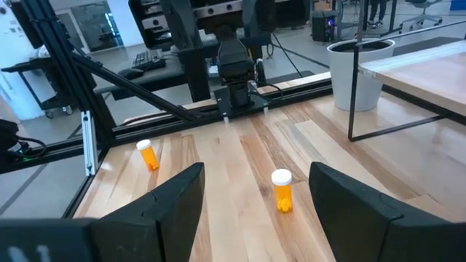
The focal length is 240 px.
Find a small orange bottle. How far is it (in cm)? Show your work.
Pixel: (144, 145)
Opposite edges: (141, 140), (156, 169)
Span in the image = sqrt((156 - 141)**2 + (169 - 140)**2) = 33 px
Real span ~ 6.7 cm
Depth = focal length * real span / span in the image = 240 * 6.7 / 33 = 48.7 cm
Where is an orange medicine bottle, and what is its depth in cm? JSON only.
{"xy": [282, 174], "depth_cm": 31.3}
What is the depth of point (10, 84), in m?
3.300
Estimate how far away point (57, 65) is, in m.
0.500
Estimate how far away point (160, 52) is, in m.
1.222
